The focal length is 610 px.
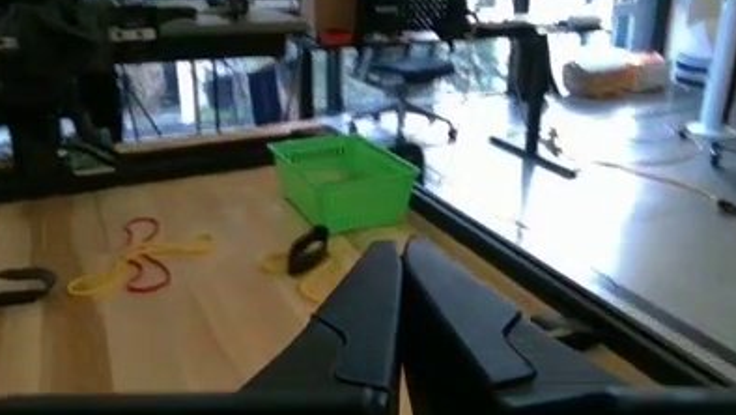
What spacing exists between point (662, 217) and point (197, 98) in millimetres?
2427

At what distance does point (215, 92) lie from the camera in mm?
3309

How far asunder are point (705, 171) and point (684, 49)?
2247mm

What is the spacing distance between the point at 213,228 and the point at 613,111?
14.680 ft

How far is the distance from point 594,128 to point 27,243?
403.4cm

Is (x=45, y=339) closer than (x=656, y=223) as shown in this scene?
Yes

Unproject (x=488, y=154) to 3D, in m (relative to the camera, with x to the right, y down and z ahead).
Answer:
(0.711, -0.321, 3.603)

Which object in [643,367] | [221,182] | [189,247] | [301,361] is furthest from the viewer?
[221,182]

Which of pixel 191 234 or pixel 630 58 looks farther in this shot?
pixel 630 58

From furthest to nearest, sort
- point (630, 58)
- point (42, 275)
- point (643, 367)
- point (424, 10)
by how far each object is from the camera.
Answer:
point (630, 58)
point (424, 10)
point (42, 275)
point (643, 367)

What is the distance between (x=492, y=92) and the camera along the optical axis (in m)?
4.449

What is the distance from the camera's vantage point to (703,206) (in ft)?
9.550

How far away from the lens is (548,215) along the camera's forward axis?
109.82 inches

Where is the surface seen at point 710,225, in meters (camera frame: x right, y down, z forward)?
(1.518, 0.074, 2.736)

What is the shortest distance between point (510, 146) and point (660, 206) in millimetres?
942

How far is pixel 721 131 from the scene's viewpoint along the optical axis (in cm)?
366.7

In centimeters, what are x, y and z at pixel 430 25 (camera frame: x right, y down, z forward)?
(26.4, -77.2, 252.2)

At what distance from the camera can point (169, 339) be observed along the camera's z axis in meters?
0.438

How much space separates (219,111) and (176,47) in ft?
7.899

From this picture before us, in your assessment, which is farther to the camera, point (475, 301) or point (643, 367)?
point (643, 367)

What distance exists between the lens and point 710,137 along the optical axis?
3626 mm

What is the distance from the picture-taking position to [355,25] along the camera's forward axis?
2431 millimetres

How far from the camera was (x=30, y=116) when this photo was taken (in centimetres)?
64.4
